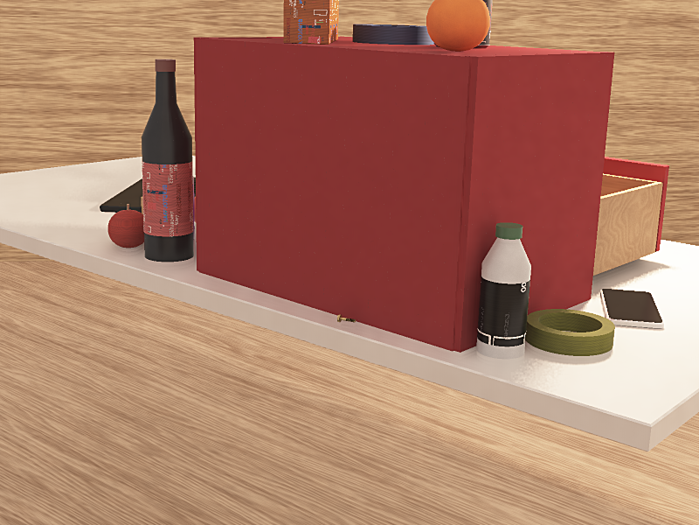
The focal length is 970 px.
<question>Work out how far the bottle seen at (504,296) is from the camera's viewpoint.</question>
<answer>1.09 metres</answer>
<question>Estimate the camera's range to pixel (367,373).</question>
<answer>2.79 metres</answer>
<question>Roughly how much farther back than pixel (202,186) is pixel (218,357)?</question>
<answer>1.50 metres</answer>
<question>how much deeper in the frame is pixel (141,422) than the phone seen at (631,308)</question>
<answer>1.14 metres</answer>
